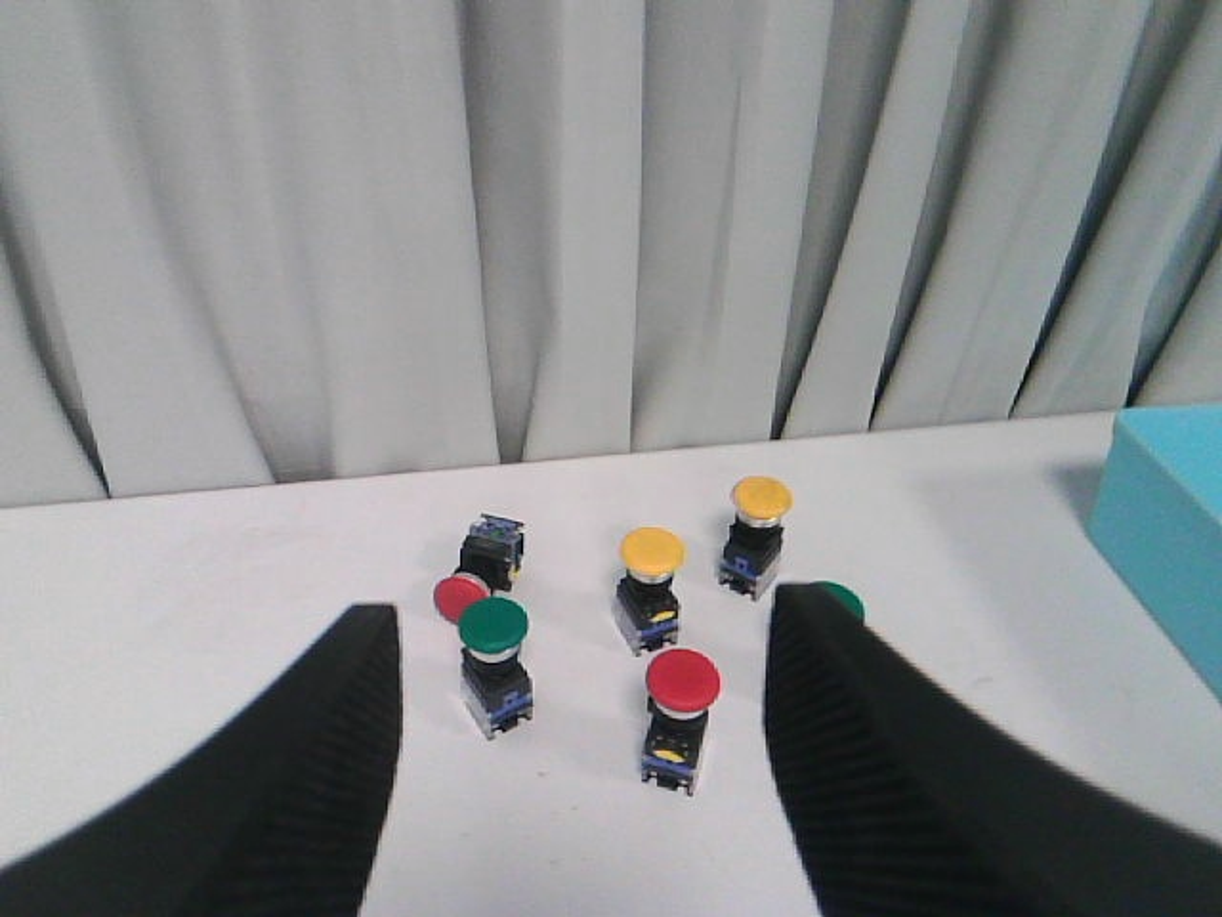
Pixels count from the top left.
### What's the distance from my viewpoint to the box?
The distance from the camera to the box is 606 millimetres.

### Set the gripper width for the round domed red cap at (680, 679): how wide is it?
The round domed red cap at (680, 679) is roughly 36 millimetres across.

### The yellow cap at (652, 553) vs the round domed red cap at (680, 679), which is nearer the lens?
In the depth comparison of the yellow cap at (652, 553) and the round domed red cap at (680, 679), the closer one is the round domed red cap.

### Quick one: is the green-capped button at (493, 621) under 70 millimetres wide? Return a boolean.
true

